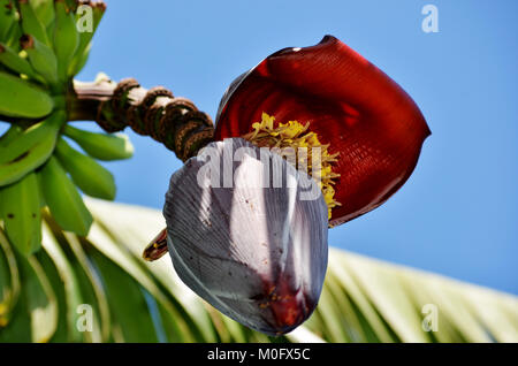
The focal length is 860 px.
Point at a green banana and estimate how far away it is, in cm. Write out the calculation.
Location: (63, 199)
Edge pixels: (45, 164), (83, 235)
Size in the image = sqrt((83 - 45)**2 + (235 - 164)**2) = 81 px
True size ~ 8.8 cm
Depth = focal length * true size / size in the image = 860 * 8.8 / 81 = 93.4 cm
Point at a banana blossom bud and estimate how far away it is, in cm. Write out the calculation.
Location: (249, 235)
Edge pixels: (205, 147), (295, 327)
Size in the image = sqrt((295 - 205)**2 + (327 - 147)**2) = 201 px
True size ~ 13.9 cm
Depth = focal length * true size / size in the image = 860 * 13.9 / 201 = 59.5 cm
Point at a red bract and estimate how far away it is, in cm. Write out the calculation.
Location: (335, 116)
Edge pixels: (250, 70), (413, 165)
Size in the image = sqrt((413 - 250)**2 + (165 - 70)**2) = 189 px
True size ~ 16.2 cm
Depth = focal length * true size / size in the image = 860 * 16.2 / 189 = 73.7 cm
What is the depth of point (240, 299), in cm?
59.0
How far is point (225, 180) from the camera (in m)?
0.61
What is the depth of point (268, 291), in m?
0.58
